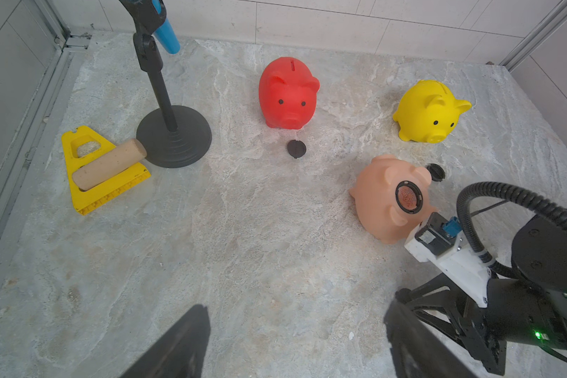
(1) With only rightward moves allowed in the camera's view, which of the yellow pig @ [428, 112] or the red plastic piggy bank @ [289, 86] should be moved to close the gap between them?
Solution: the red plastic piggy bank
(2) Suppose a coordinate system puts the yellow pig @ [428, 112] at a lower x than the red plastic piggy bank @ [289, 86]. Toward which image side, left or right, does x increase?
Solution: left
